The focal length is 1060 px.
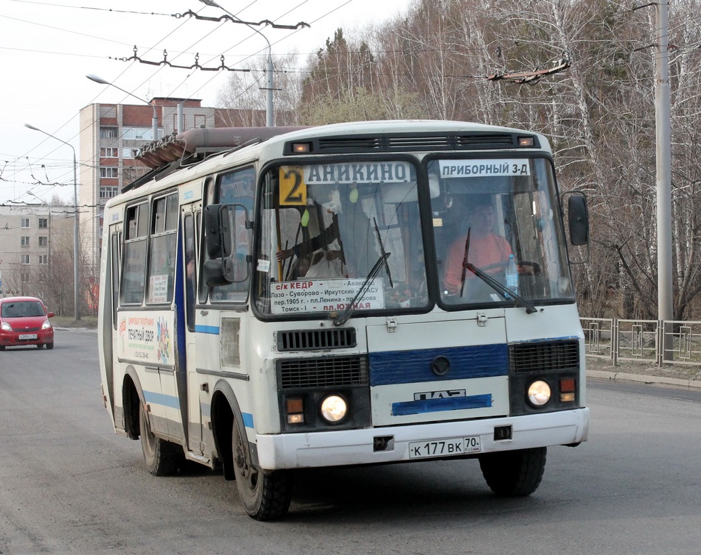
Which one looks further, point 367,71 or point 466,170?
point 367,71

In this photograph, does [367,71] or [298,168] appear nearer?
[298,168]

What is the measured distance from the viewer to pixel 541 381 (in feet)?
22.9

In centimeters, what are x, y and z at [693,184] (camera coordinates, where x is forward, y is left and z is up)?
(2306, -747, 203)

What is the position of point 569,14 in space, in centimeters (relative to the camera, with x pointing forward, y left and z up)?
(3309, -686, 822)

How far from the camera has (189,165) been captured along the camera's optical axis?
9086mm

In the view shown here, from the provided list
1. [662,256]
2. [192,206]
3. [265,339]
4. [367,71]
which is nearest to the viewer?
[265,339]

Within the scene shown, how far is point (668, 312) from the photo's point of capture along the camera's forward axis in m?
19.7

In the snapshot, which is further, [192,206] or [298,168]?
[192,206]

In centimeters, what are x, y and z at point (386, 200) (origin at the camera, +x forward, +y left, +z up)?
(696, -24, 51)

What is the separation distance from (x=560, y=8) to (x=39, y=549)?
95.5 feet

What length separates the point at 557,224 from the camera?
288 inches

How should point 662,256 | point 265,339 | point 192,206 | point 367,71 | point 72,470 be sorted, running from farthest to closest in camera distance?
point 367,71 > point 662,256 > point 72,470 > point 192,206 > point 265,339

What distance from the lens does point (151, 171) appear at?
11.0 m

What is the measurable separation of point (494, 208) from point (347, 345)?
141cm

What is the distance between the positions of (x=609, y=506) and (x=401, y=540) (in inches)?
64.7

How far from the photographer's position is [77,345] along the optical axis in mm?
37406

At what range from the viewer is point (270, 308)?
6.76 meters

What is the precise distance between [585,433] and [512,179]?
1.79m

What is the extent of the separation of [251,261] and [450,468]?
127 inches

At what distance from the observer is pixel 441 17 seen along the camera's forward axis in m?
48.8

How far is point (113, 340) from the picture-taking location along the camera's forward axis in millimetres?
10797

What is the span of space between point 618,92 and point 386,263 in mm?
27398
